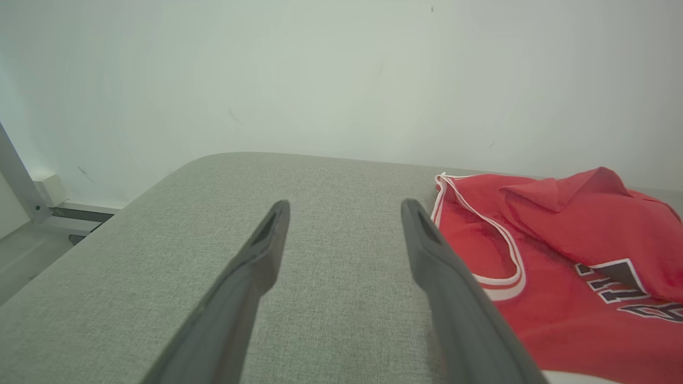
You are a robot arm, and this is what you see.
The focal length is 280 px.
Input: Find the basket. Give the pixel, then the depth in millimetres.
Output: The camera can't see the basket from here.
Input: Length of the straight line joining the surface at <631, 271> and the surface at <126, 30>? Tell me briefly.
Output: Just about 881 millimetres.
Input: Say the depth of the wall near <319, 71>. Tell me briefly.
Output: About 562 millimetres from the camera.
